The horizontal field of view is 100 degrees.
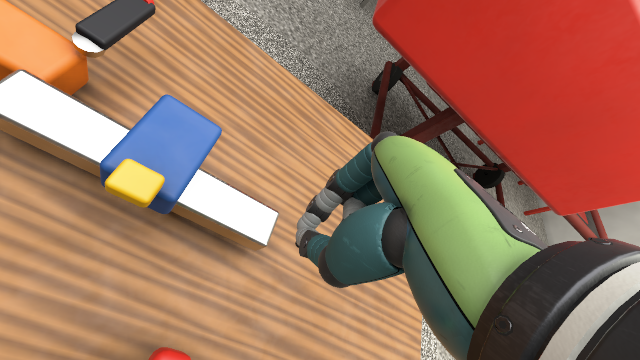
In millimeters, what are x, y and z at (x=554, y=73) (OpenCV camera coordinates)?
(681, -309, 781)

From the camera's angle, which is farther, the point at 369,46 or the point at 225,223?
the point at 369,46

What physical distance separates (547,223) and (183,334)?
170.30 inches

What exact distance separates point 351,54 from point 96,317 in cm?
219.0

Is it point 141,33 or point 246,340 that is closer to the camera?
point 246,340

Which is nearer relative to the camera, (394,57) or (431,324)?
(431,324)

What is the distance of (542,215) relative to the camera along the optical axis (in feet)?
11.380

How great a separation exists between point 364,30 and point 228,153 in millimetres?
2400

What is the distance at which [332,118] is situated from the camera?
0.554m

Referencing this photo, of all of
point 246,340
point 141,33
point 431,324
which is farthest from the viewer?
point 141,33

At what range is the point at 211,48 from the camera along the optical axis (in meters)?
0.437

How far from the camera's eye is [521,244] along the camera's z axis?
0.248ft

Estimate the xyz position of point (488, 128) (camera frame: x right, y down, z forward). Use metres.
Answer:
(0.615, -0.188, 0.981)

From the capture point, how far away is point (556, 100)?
84.0 cm

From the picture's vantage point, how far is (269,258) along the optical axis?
0.371m

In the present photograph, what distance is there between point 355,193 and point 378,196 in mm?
16

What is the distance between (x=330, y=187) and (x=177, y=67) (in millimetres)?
348

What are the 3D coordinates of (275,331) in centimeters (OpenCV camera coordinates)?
(-5.7, 19.3, 34.3)

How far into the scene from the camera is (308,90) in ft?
1.774

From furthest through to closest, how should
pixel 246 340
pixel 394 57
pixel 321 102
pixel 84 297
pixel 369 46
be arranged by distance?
pixel 394 57
pixel 369 46
pixel 321 102
pixel 246 340
pixel 84 297

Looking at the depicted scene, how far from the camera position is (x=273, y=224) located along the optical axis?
329 mm

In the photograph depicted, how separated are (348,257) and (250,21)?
1.781 m

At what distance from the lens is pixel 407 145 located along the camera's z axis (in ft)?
0.394
